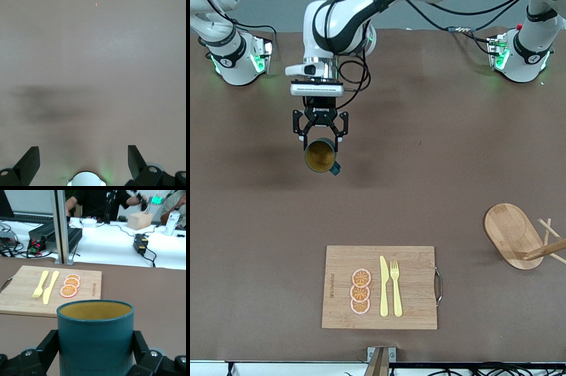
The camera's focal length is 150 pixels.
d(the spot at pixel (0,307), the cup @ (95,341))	44 centimetres.
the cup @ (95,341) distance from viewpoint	12 centimetres.
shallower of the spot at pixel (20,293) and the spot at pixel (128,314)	The spot at pixel (128,314).
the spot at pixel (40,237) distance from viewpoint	80 centimetres.
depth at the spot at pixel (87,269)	66 centimetres.
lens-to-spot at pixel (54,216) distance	56 centimetres.
